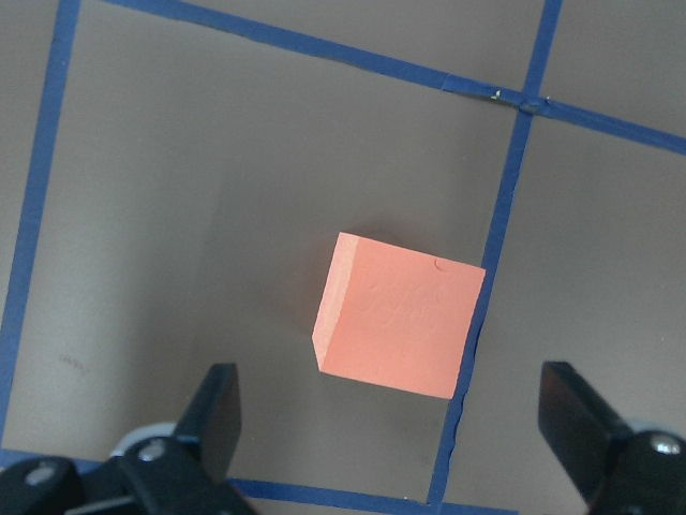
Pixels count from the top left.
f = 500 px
Which one is less deep in the scene, the surface at (495,421) or the surface at (54,472)?
The surface at (54,472) is nearer the lens.
How far into the scene is the surface at (163,344), counting from the camera in mm?
About 263 mm.
For this image, determine the depth of the surface at (329,27). Report lengths in mm.
Around 262 mm.
How far is the surface at (400,441) from me, looking through this camera in mm?
About 285 mm from the camera.
depth from camera for the surface at (637,74)
Report lengths in mm.
About 289 mm from the camera.
So how far away from us is the surface at (391,113) in this picture in mm?
The camera is 270 mm from the surface at (391,113).
